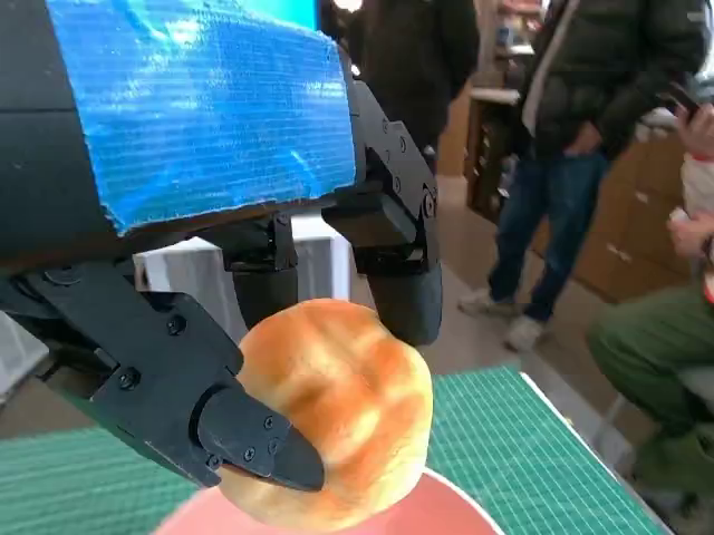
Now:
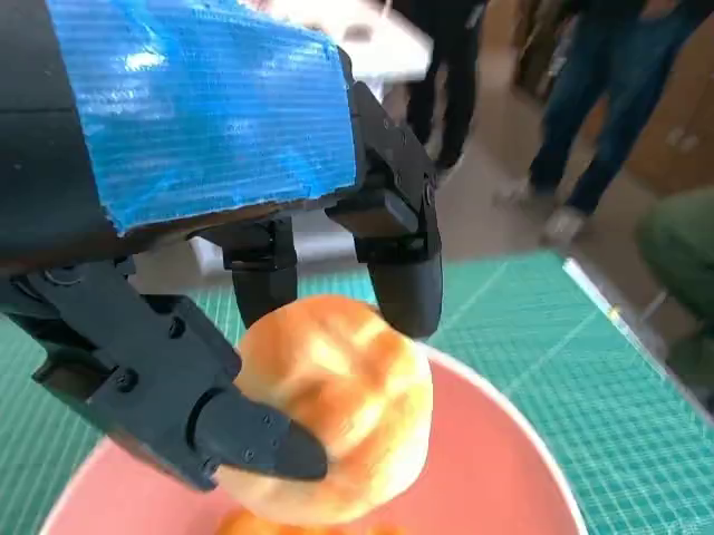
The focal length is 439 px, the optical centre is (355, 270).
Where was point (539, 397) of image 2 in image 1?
[510, 502]
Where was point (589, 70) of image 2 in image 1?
[531, 197]
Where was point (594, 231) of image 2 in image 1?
[551, 338]
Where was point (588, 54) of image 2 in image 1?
[528, 184]
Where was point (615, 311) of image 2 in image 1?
[569, 418]
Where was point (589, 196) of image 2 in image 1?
[544, 305]
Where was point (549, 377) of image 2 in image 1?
[517, 482]
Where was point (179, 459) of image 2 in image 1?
on the gripper
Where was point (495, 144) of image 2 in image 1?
[455, 257]
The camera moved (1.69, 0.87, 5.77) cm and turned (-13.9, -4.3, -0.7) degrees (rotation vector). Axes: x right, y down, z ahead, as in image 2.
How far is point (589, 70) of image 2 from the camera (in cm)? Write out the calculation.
Match in image 1: (531, 197)
Lens distortion: small
With the camera's turn undone = (531, 197) rotated by (13.9, 4.3, 0.7) degrees = (587, 78)
Disparity in y = 78 - 70 = 8 px, too small to triangulate
Depth by eye ≈ 139.0 cm
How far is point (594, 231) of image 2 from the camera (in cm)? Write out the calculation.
Match in image 1: (551, 338)
Lens distortion: small
With the camera's turn undone = (551, 338) rotated by (13.9, 4.3, 0.7) degrees = (590, 234)
Disparity in x = 590 - 594 = -4 px, too small to triangulate
Depth by eye ≈ 171.8 cm
